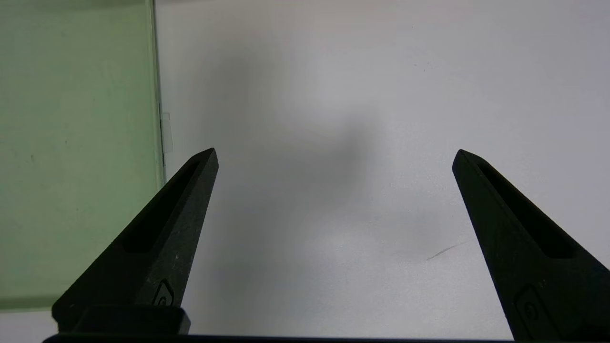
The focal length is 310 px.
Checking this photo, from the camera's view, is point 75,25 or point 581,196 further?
point 75,25

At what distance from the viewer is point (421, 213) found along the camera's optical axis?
22.4 cm

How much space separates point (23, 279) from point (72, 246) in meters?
0.05

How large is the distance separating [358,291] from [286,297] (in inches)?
2.10

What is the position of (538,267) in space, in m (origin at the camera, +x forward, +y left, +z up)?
(0.069, -0.052, -0.021)

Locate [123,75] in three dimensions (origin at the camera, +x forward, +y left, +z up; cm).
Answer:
(23.9, 14.3, 7.6)

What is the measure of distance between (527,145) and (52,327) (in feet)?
1.25

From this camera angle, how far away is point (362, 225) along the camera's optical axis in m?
0.23

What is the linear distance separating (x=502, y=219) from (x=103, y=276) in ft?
0.32

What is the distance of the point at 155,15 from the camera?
24.1cm

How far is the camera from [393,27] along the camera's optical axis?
230 mm

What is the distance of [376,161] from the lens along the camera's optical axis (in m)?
0.23

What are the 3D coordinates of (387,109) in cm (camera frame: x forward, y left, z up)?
(22.8, -5.9, 4.7)

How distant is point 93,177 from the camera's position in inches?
9.35

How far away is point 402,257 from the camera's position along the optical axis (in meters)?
0.22

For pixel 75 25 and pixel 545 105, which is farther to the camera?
pixel 75 25

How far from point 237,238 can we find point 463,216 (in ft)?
0.55

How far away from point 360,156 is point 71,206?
22.6cm

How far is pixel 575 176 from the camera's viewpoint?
0.716 feet

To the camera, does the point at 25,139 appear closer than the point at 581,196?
No

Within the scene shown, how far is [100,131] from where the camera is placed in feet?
0.78
